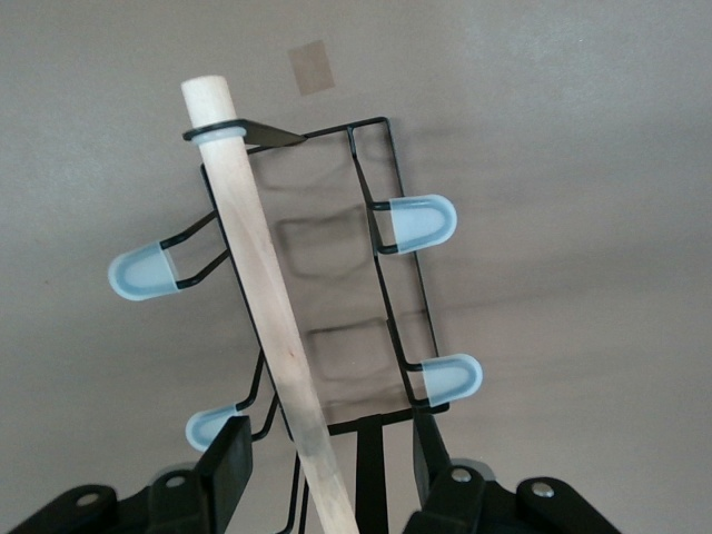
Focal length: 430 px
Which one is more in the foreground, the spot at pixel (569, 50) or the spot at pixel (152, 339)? Pretty sure it's the spot at pixel (569, 50).
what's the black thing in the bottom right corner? part of the robot's gripper
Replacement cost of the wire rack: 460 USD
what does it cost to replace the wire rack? 460 USD
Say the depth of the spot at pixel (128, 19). Somewhere near 10.7 inches.
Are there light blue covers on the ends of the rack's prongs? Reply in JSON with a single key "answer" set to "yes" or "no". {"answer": "yes"}
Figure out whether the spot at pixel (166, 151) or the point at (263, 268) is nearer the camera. The point at (263, 268) sits closer.
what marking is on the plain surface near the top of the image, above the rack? There's a small tan, roughly rectangular patch on it.
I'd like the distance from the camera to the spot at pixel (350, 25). I'd estimate 10.8 inches.
